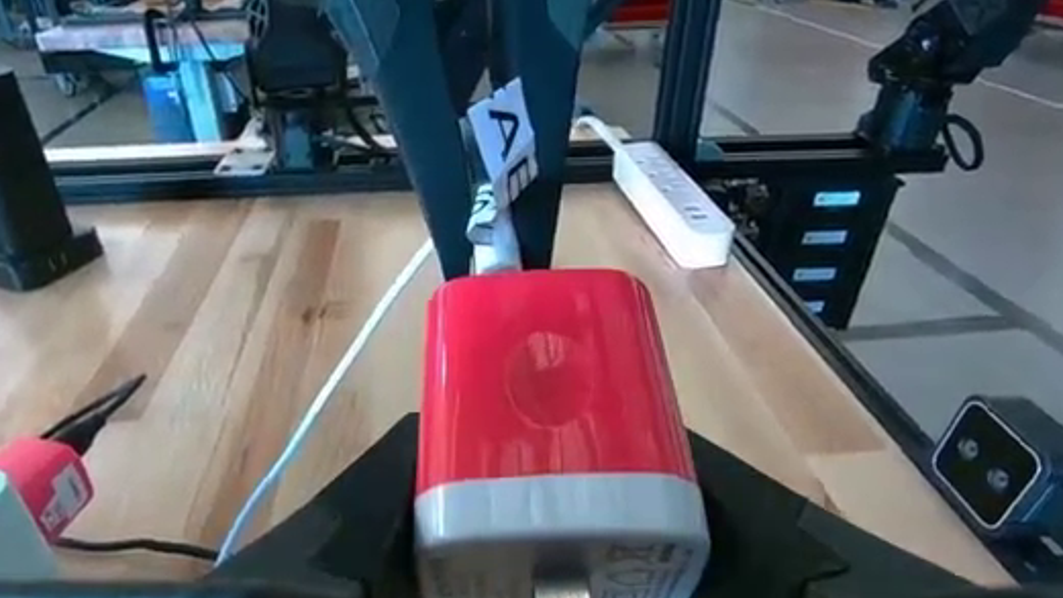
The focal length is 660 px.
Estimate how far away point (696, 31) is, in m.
0.57
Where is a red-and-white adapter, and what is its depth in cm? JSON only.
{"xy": [558, 488], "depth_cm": 6.9}
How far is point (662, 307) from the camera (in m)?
0.45
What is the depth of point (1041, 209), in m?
2.22
